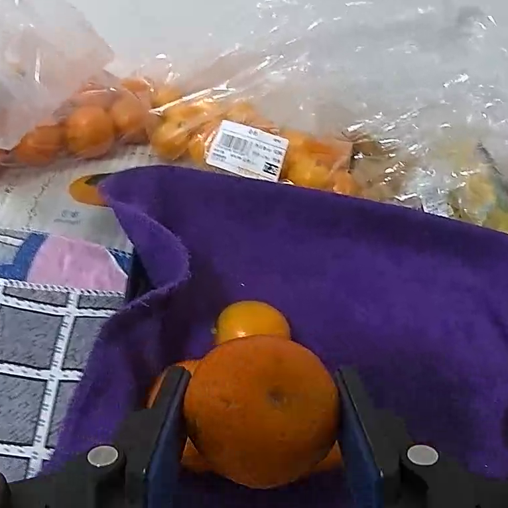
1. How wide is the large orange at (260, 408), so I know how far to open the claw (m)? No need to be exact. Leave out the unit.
0.04
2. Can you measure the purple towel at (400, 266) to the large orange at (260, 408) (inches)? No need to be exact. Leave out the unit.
8
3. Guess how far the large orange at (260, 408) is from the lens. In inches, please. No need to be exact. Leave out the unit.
4
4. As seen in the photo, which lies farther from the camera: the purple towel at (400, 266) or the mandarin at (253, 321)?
purple towel
